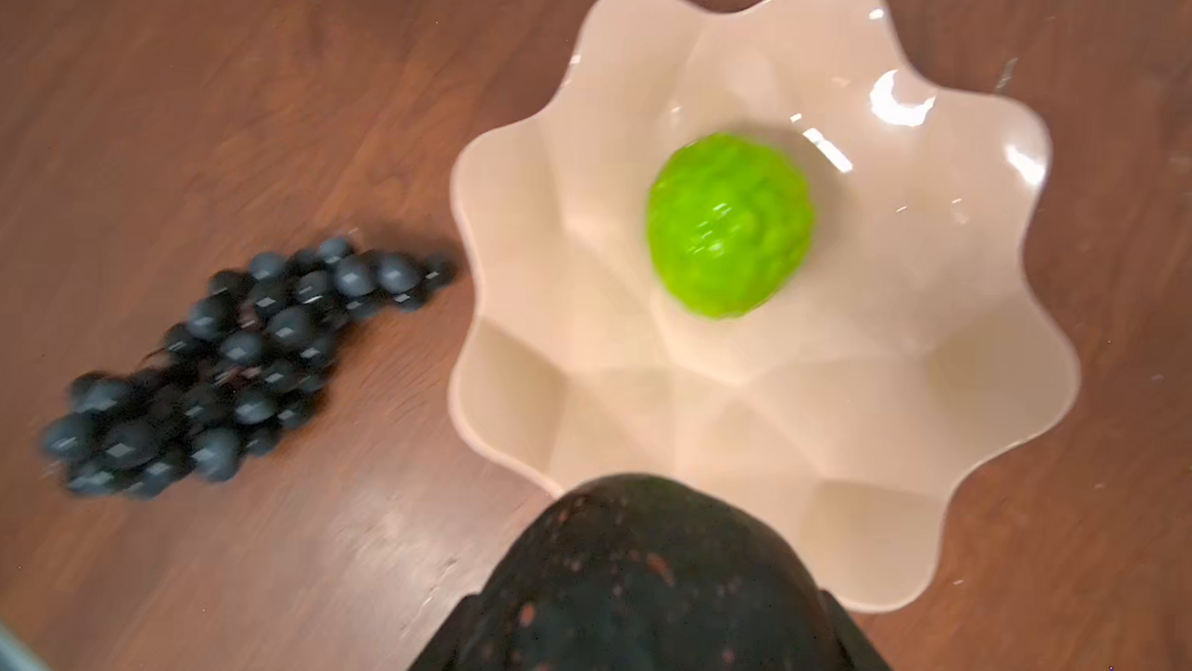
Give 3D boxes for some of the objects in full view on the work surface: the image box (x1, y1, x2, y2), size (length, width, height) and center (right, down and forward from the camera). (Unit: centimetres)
1. black grape bunch: [41, 237, 454, 499]; [17.2, 7.1, 6.6]; [-16.3, 0.4, 27.5] cm

